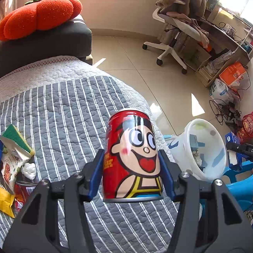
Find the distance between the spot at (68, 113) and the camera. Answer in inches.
The depth is 10.1 in.

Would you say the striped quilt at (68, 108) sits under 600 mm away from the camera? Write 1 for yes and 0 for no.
1

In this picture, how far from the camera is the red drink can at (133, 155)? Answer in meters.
0.092 m or so.

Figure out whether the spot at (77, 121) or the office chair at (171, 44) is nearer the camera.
The spot at (77, 121) is closest.

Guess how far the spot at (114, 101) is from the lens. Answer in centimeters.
Estimated at 30.2 cm.

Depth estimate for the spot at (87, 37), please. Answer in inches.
I'd say 12.9 in.

